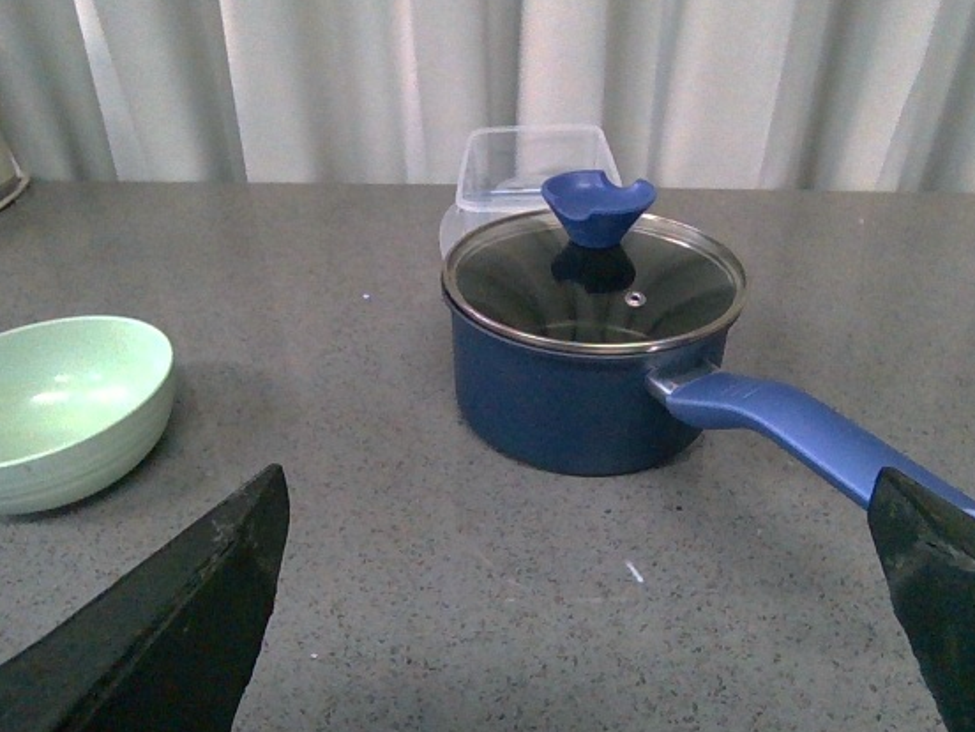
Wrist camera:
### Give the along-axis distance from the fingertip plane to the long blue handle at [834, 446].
12 centimetres

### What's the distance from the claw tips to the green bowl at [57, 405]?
41 centimetres

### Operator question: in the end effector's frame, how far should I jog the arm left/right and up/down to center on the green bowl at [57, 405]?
27 centimetres to the left; 17 centimetres down

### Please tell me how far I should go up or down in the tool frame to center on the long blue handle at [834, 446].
9 centimetres down

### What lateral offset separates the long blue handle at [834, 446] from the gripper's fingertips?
11 centimetres to the right

